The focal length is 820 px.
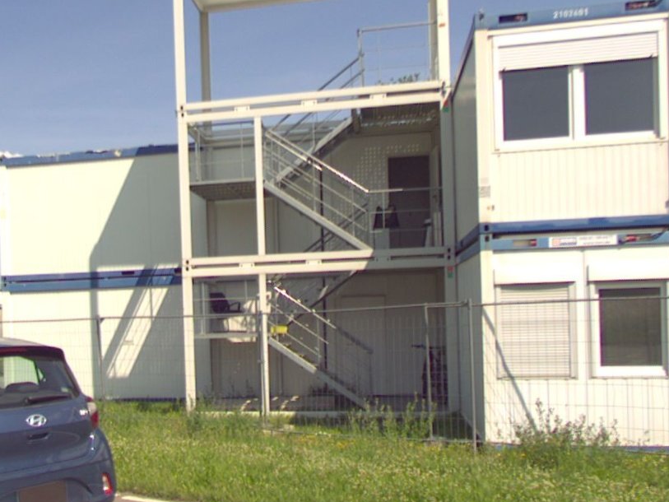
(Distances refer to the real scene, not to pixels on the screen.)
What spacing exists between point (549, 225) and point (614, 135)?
4.33 ft

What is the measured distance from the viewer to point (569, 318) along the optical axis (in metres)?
11.1

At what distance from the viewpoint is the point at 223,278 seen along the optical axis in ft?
49.5

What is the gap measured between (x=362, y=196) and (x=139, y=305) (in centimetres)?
527

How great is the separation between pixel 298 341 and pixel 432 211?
372cm

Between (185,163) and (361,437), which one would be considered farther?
(185,163)

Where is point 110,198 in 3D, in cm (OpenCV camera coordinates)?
(-495, -116, 1776)

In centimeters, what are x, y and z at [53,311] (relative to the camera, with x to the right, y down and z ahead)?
(-629, 128, 1768)

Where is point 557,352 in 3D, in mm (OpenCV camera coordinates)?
(2774, 1276, 11091)

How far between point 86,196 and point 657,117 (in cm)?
1127

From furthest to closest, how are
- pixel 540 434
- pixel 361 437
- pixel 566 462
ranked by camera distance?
pixel 361 437 > pixel 540 434 > pixel 566 462

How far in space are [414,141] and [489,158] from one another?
628cm

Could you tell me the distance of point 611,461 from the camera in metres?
8.34

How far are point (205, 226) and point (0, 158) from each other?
5.06 metres

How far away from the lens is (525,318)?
36.5 ft

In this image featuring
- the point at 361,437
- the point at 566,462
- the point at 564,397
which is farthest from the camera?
the point at 564,397

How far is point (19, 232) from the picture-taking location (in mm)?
17824

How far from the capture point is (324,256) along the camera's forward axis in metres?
14.9

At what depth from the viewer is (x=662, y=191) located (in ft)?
36.7

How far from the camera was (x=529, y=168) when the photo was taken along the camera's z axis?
11.3 metres

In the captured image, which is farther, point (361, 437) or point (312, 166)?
point (312, 166)

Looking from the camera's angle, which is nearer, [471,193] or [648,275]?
[648,275]

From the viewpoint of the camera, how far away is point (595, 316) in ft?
36.5
